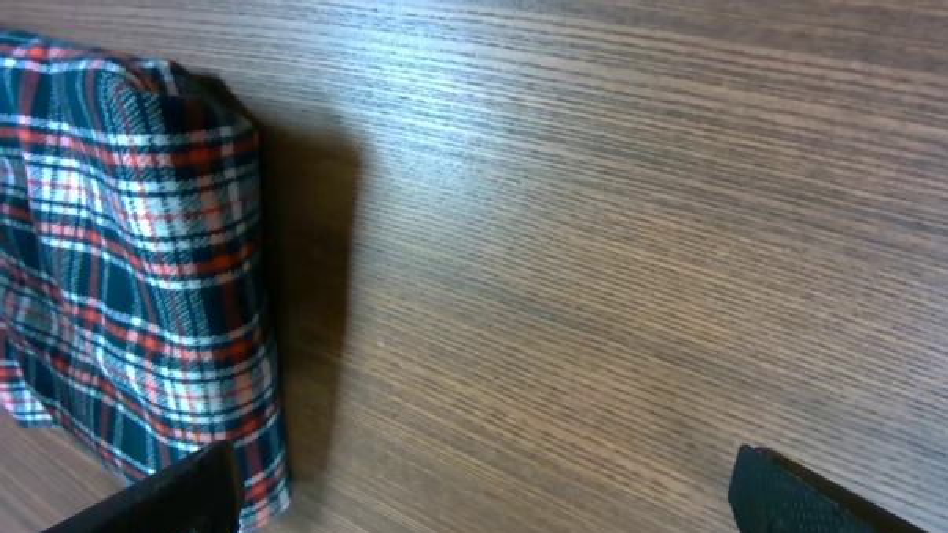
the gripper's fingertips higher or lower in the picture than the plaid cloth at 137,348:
lower
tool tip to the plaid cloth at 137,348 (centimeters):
18.5
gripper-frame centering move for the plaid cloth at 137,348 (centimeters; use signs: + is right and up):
-14.8, -4.0
